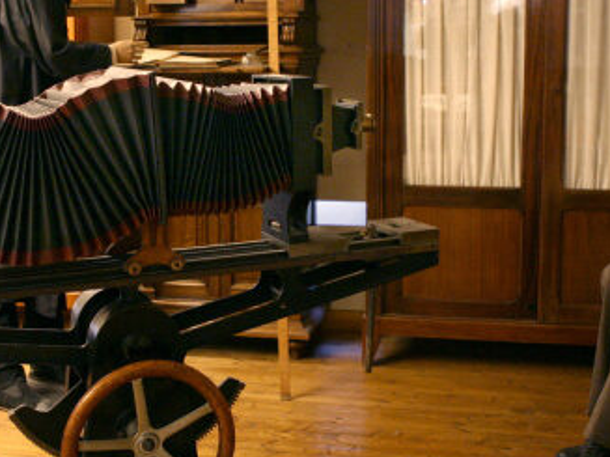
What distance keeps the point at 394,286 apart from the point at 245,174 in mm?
2257

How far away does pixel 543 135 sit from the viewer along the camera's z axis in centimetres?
430

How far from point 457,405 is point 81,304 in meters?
2.01

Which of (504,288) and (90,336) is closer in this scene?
(90,336)

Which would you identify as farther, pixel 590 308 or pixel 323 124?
pixel 590 308

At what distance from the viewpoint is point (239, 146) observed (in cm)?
228

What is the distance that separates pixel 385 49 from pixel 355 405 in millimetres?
1486

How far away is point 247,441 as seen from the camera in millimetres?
3623

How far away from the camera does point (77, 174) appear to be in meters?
2.11

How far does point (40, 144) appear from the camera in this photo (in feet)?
6.70

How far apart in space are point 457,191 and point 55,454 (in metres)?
2.55

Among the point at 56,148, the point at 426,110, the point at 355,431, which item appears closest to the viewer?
the point at 56,148

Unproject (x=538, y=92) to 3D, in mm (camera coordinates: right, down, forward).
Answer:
(967, -568, 4286)

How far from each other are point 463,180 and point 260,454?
5.10 feet

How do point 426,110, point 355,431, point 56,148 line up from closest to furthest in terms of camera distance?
point 56,148, point 355,431, point 426,110

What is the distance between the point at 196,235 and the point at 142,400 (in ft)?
7.71

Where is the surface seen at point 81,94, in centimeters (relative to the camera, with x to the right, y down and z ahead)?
(-46, -28, 207)

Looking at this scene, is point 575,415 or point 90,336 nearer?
point 90,336

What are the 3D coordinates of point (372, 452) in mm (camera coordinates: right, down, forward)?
(227, 763, 3556)

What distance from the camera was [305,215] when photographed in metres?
2.43

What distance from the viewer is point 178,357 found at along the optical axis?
2346 mm

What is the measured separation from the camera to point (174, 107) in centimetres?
217

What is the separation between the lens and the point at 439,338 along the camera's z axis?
15.7ft
